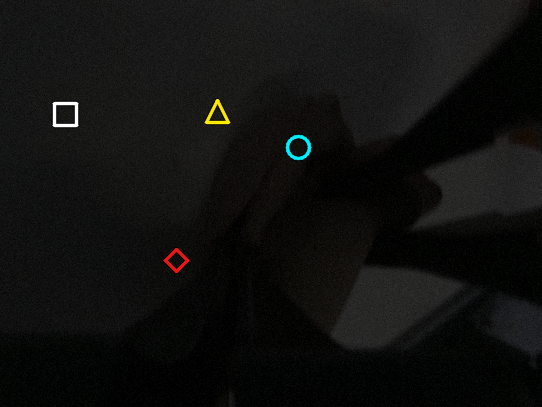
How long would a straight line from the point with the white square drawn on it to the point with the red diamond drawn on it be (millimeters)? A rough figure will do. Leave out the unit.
62

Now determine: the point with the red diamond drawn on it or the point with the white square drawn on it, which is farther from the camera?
point with the red diamond drawn on it

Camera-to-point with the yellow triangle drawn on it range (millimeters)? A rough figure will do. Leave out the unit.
146

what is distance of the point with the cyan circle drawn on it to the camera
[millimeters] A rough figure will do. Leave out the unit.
145

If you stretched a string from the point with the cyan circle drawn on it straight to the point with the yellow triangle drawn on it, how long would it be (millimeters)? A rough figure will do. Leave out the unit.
27

